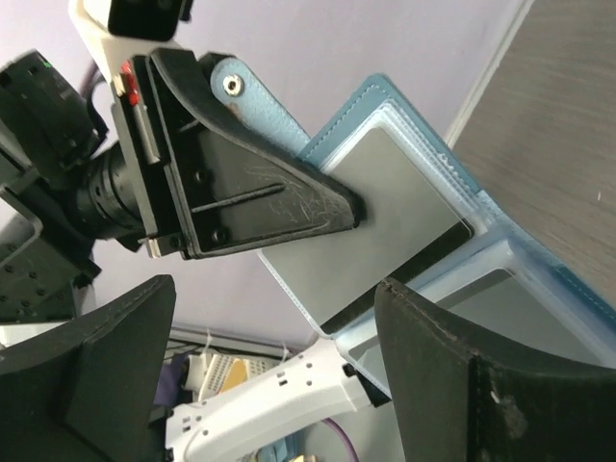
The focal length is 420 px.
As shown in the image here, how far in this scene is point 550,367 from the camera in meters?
0.07

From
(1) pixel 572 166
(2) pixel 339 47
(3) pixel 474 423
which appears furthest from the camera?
(2) pixel 339 47

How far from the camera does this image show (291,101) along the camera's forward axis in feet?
1.93

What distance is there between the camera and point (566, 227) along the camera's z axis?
400 mm

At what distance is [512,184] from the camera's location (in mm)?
469

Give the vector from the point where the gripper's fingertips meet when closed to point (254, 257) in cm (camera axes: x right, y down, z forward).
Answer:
(-7.7, 2.4, 54.2)

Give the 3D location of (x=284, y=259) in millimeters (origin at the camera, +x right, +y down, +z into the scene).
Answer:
(-11, 13, 196)

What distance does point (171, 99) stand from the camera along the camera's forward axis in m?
0.19

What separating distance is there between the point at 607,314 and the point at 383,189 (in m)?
0.09

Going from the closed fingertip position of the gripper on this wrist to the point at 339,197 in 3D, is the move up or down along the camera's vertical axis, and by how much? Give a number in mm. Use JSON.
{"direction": "up", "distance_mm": 33}

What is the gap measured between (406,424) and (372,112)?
0.10 m

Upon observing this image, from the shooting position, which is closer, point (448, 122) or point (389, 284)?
point (389, 284)

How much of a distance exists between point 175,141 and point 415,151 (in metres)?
0.11

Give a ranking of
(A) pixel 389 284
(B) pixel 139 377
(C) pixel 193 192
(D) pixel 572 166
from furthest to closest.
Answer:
(D) pixel 572 166
(C) pixel 193 192
(A) pixel 389 284
(B) pixel 139 377

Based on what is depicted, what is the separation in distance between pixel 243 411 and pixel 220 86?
1.004ft

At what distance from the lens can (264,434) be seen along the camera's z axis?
0.39 meters

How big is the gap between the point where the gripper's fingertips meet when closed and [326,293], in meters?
0.05

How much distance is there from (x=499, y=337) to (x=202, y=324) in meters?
0.69

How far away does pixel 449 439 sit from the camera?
0.285ft

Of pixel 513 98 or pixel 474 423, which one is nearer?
pixel 474 423

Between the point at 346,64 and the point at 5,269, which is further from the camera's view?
the point at 346,64

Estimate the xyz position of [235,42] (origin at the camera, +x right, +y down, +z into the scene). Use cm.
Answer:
(-9.5, -24.3, 53.4)

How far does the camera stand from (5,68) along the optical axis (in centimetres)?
20.8

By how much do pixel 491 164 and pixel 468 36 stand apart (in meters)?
0.23

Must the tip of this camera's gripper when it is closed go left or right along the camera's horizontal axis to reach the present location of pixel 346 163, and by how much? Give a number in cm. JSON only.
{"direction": "right", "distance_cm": 2.8}

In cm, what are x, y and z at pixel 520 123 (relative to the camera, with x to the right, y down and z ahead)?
(23.7, -12.0, 48.2)

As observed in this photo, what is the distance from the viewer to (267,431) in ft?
1.27
